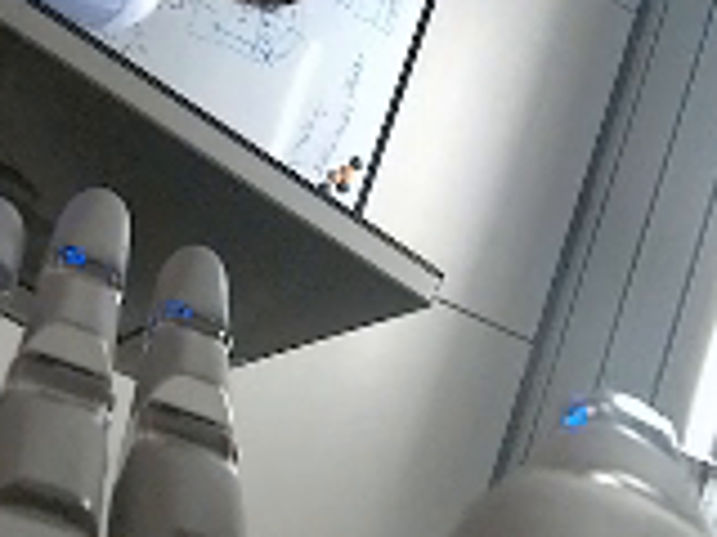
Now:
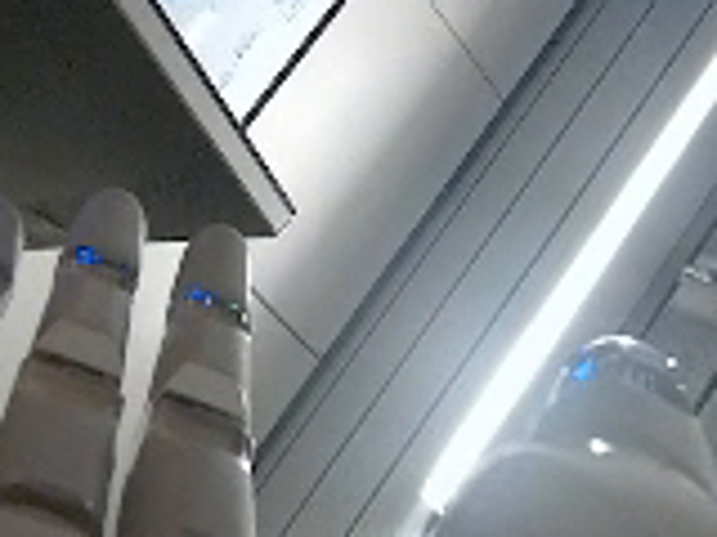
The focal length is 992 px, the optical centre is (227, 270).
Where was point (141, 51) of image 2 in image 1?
[236, 183]
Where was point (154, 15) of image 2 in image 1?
[243, 151]
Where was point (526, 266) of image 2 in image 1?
out of view
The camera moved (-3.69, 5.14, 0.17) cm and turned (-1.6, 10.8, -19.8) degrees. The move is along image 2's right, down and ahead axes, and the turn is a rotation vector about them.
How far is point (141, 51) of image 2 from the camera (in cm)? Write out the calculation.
Same point in image 1: (236, 183)
Lens distortion: small, but non-square pixels can throw off triangulation
Depth ≈ 67.8 cm
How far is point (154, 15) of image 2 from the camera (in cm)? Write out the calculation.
Same point in image 1: (243, 151)
Lens distortion: small, but non-square pixels can throw off triangulation
Depth ≈ 67.3 cm
